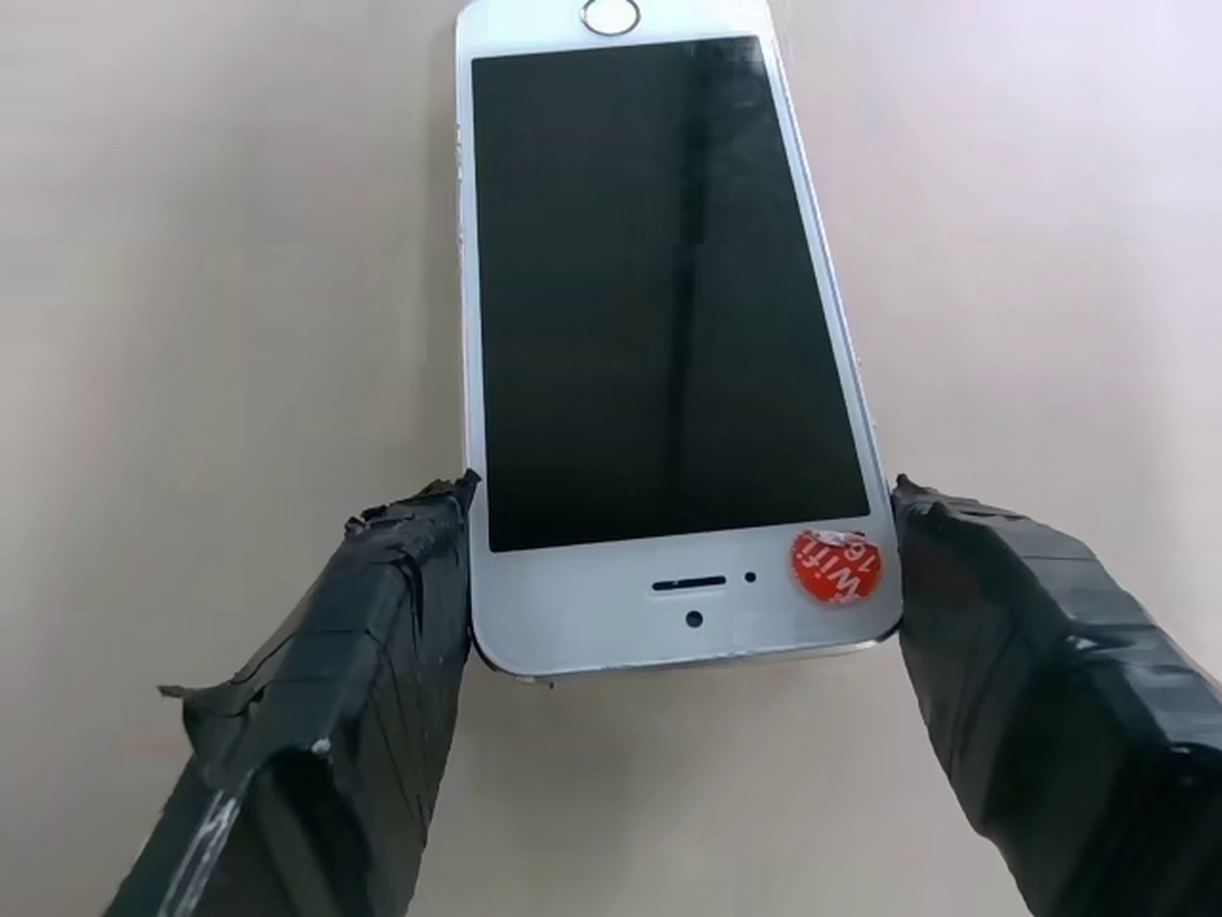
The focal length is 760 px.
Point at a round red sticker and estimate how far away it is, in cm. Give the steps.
Position in the image: (842, 564)
Opposite edges: (791, 568), (883, 568)
Apparent size = 883 − 791 = 92 px
Physical size ≈ 1.1 cm
Depth = focal length × physical size ÷ apparent size = 760 × 1.1 ÷ 92 = 9.1 cm
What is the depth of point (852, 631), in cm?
9.3
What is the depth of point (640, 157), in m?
0.12
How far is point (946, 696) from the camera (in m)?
0.08
